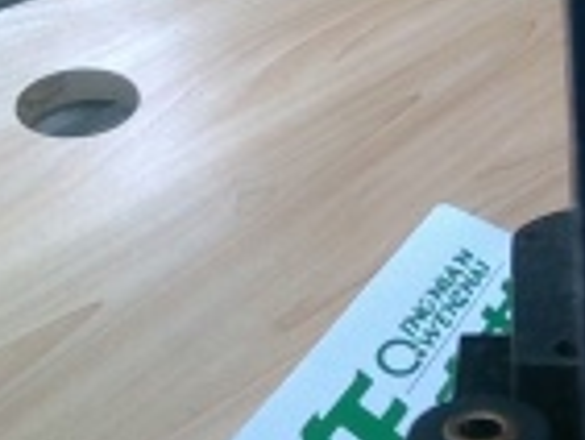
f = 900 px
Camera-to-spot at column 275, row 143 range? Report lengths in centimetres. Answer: 40.4 cm.
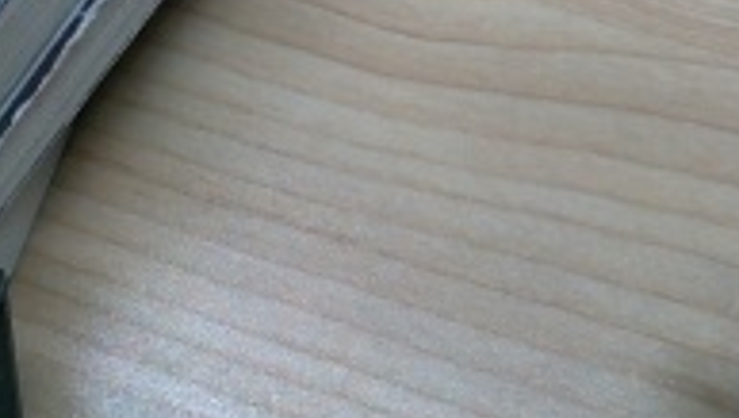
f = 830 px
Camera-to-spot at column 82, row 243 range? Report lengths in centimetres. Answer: 10.9 cm.
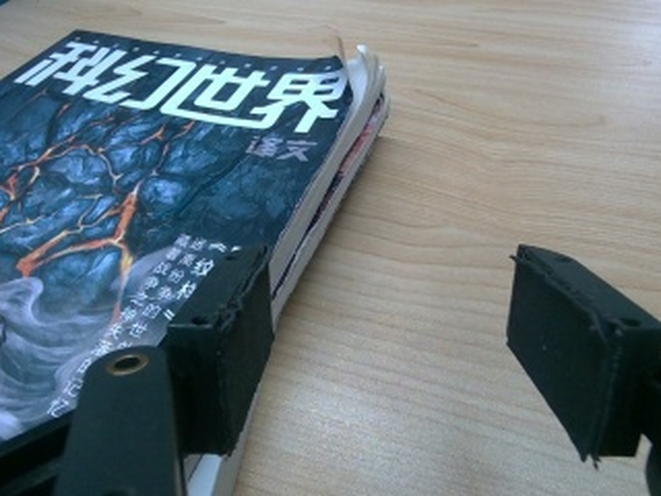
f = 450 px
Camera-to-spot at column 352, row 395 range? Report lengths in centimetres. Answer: 14.4 cm.
